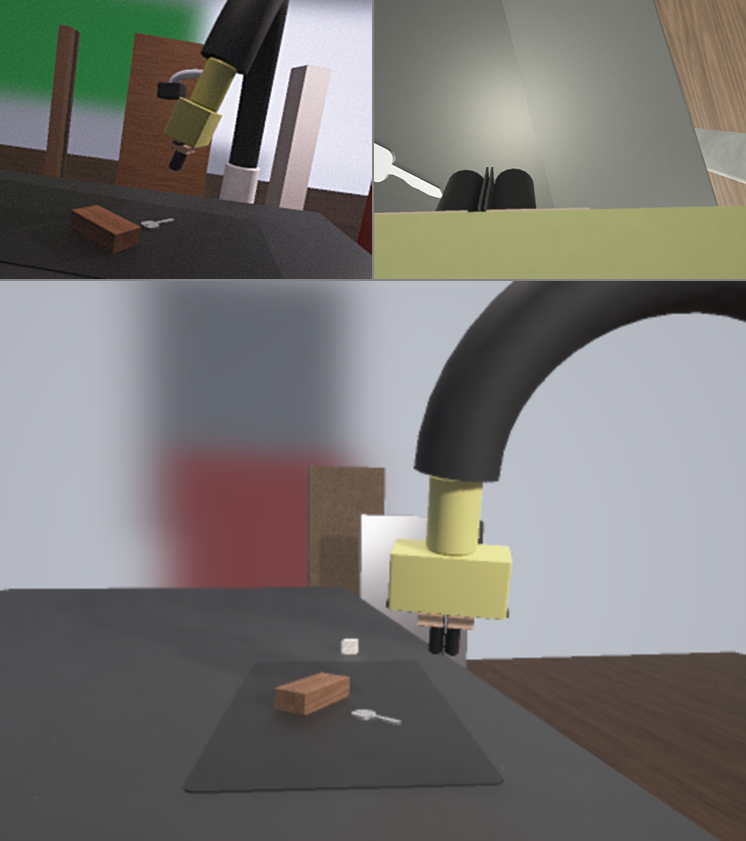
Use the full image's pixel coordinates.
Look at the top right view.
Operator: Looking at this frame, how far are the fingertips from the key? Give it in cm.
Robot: 9.4 cm
